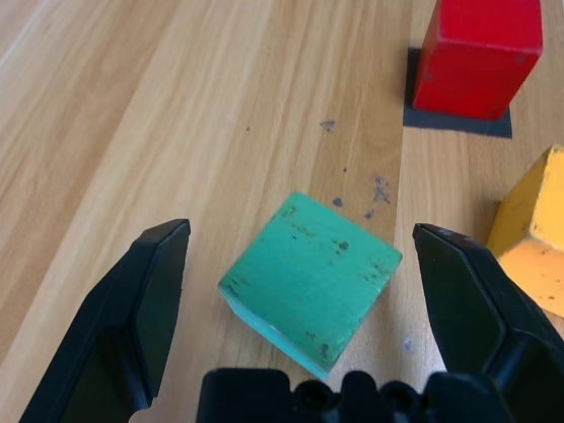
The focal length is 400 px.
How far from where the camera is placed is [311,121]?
19.9cm

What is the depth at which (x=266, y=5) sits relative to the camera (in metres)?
0.24

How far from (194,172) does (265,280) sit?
8.7cm

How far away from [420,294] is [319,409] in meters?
0.10

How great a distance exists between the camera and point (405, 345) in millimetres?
144

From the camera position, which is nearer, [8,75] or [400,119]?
[400,119]

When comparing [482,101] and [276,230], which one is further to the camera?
[482,101]

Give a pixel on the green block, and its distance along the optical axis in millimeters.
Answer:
(310,278), 116 millimeters

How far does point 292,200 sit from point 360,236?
25mm

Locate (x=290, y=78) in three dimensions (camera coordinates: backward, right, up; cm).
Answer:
(-21.4, 0.5, 7.1)

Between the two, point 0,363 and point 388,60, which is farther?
point 388,60

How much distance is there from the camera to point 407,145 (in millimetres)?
188

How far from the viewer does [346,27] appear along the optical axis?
0.758 ft

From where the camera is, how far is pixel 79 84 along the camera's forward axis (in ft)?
0.72

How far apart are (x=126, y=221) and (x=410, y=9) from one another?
199mm

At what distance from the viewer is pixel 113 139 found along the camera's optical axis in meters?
0.20

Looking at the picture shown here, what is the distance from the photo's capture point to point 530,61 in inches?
6.32

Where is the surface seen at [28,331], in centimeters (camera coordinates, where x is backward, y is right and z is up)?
(-15.3, -10.0, -4.7)
